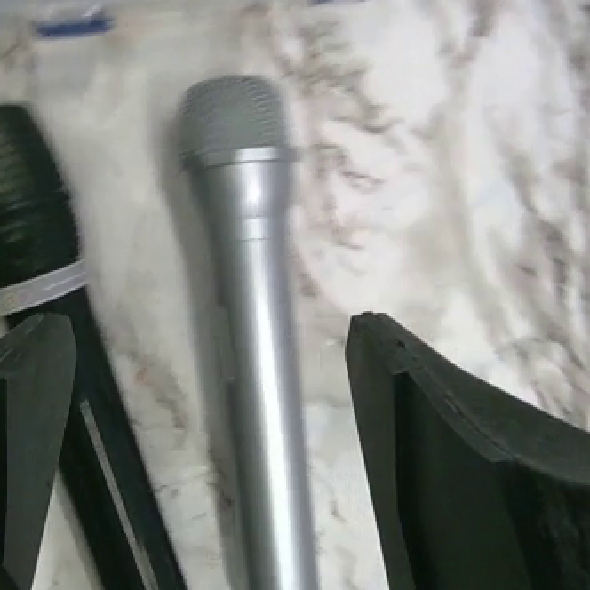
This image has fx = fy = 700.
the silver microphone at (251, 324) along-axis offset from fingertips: 6.7 centimetres
